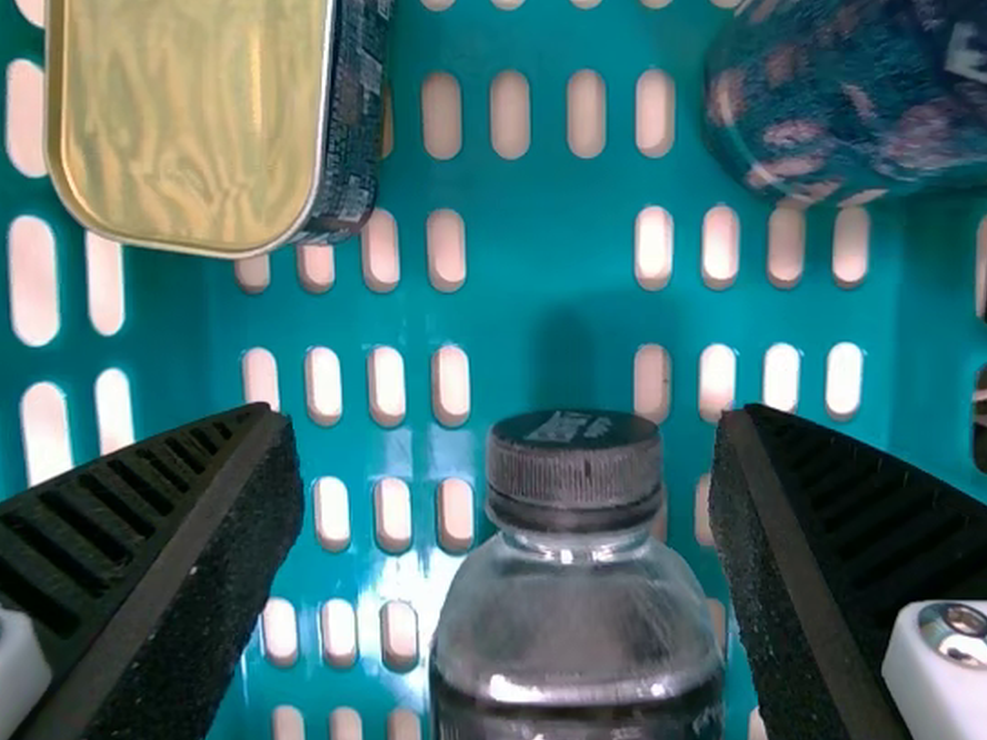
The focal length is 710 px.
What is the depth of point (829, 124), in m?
0.123
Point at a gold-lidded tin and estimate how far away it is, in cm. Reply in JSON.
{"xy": [189, 80], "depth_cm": 13.7}
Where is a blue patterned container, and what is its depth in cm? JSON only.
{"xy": [880, 99], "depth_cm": 10.3}
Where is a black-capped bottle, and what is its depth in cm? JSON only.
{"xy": [577, 664], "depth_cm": 14.0}
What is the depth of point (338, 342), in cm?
19.5
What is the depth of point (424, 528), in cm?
20.4
